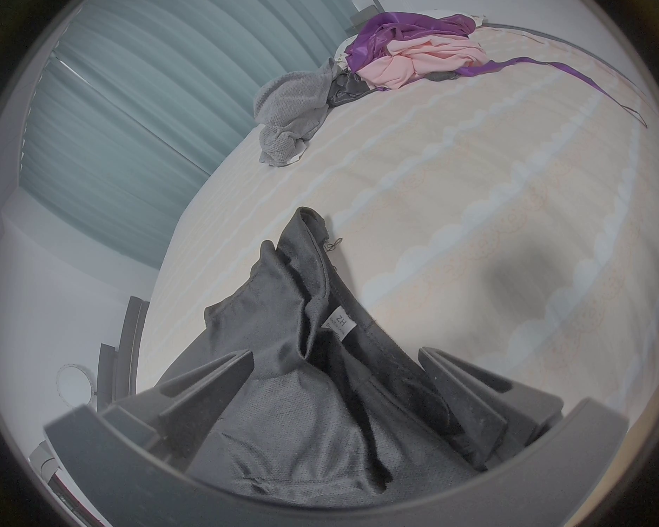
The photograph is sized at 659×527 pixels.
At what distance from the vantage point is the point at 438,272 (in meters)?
0.101

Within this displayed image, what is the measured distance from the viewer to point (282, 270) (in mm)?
145

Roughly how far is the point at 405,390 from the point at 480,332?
0.050m

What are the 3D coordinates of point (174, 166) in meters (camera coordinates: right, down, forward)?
(-1.276, -0.792, 1.105)

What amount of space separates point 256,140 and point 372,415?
0.832m

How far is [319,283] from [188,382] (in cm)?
9.2

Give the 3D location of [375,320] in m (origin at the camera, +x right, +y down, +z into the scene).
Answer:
(0.030, 0.036, 0.112)

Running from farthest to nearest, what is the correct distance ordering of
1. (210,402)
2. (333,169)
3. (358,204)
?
(333,169) → (358,204) → (210,402)

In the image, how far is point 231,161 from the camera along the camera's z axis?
73.3 cm

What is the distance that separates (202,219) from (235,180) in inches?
7.20

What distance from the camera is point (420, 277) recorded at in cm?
10.6

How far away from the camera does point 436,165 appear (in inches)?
5.06

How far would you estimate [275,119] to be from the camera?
0.252 metres

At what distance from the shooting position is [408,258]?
11.5cm

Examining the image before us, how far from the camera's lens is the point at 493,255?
0.085 metres

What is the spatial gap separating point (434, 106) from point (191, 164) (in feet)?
5.626

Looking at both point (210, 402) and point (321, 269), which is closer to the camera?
point (210, 402)

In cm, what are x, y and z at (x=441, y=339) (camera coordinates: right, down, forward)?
(6.1, 4.2, 8.6)

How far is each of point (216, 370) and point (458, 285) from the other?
0.427ft

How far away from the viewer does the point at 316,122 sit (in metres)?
0.295

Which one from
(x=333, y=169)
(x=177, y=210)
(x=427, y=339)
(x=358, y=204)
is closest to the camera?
(x=427, y=339)

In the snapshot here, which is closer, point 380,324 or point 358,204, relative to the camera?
point 380,324

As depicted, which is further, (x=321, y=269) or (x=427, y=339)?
(x=321, y=269)
